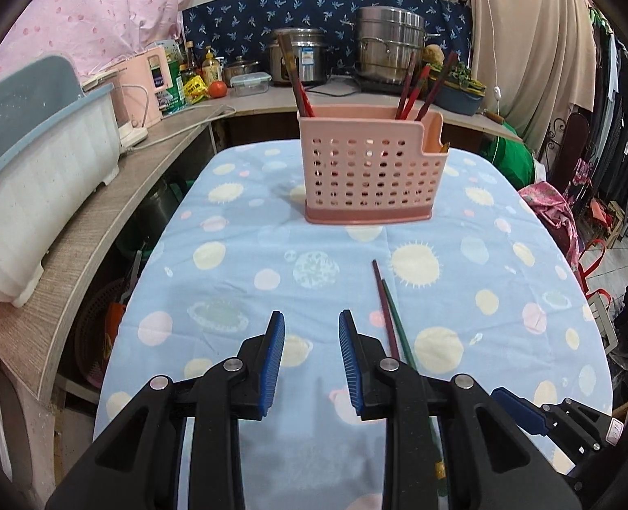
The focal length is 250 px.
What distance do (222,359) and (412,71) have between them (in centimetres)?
40.1

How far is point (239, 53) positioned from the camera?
924mm

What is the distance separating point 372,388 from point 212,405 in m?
0.050

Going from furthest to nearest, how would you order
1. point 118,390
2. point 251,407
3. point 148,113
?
point 148,113 > point 118,390 > point 251,407

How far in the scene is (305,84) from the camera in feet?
2.701

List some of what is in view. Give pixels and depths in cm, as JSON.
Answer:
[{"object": "pink perforated utensil holder", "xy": [371, 171], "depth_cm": 27.6}, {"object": "back counter", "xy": [279, 101], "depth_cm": 67.7}]

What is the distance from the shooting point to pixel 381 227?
32.3cm

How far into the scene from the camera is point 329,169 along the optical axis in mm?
279

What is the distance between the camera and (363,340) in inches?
3.84

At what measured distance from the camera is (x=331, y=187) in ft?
0.975

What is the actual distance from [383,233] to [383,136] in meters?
0.126

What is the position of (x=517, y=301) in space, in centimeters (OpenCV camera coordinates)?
(25.9, 6.0, 23.6)

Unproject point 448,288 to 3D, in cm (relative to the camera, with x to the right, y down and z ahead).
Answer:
(15.7, 3.9, 26.0)

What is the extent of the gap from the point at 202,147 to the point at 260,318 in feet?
2.153

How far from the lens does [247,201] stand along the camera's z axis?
0.378 m

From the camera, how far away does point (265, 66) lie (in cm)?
94.4

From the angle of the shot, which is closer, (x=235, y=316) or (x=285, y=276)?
(x=235, y=316)

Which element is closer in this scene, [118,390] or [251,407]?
[251,407]
